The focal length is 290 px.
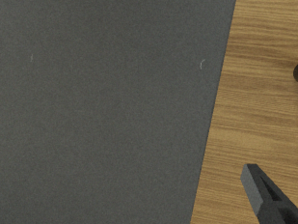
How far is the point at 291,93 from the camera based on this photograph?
1120 mm

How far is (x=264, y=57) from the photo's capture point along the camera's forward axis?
1.076 metres

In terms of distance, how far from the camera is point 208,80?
10.54 inches

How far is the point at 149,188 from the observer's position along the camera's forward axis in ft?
1.072

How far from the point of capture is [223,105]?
1.173 metres

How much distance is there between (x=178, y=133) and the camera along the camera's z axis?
0.294 meters
